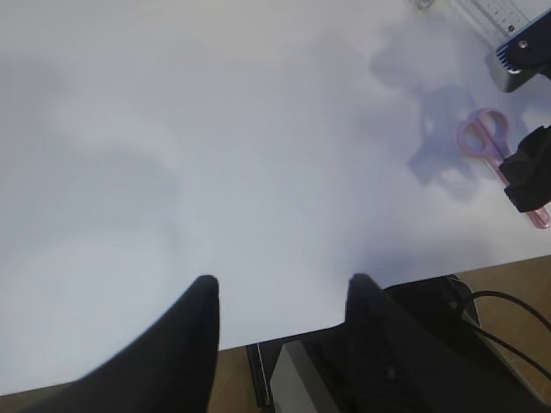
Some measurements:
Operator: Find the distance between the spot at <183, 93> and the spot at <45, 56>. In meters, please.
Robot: 0.117 meters.
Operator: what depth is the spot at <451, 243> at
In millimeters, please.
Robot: 384 millimeters.
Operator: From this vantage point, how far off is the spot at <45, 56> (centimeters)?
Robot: 35.9 centimeters.
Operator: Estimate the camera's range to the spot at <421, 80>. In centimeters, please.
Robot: 39.2 centimeters.
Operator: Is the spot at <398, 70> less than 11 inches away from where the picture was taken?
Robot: No.
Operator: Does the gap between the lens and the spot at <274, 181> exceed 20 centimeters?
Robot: Yes.
